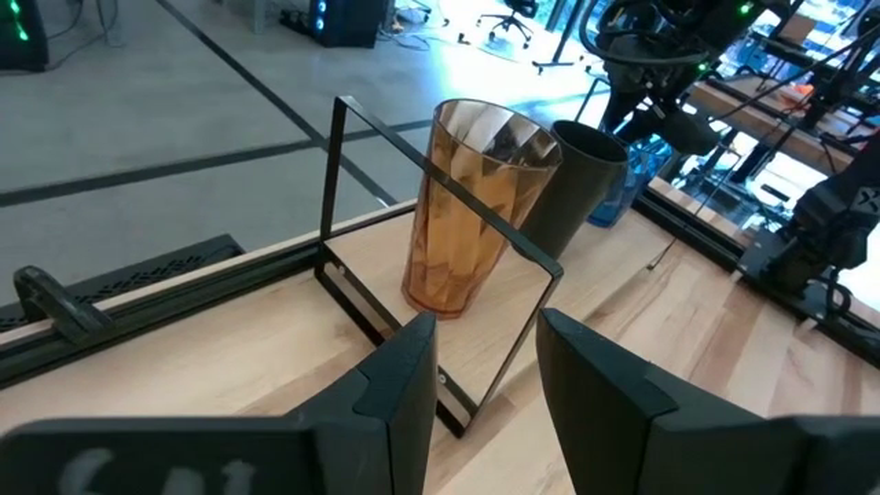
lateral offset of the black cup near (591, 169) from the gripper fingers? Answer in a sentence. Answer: The left-right offset of the black cup near (591, 169) with respect to the end effector is 118 millimetres to the right.
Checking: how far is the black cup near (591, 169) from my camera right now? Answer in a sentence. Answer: The black cup near (591, 169) is at a depth of 390 millimetres.
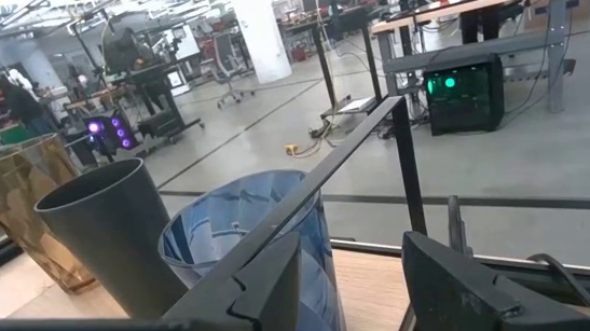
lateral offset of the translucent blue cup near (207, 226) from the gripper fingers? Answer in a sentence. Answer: The left-right offset of the translucent blue cup near (207, 226) with respect to the end effector is 79 millimetres to the left.
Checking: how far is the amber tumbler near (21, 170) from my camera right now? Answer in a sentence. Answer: The amber tumbler near (21, 170) is at a depth of 334 millimetres.
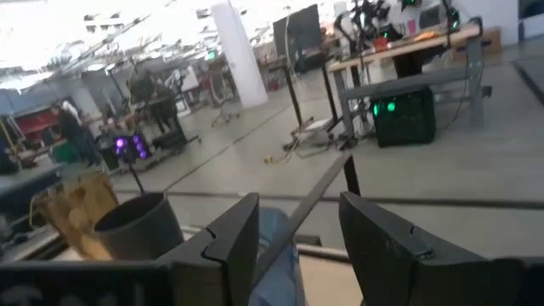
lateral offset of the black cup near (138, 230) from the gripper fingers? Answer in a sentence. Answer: The left-right offset of the black cup near (138, 230) with respect to the end effector is 142 millimetres to the left.
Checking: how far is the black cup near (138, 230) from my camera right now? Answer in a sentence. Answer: The black cup near (138, 230) is at a depth of 270 millimetres.
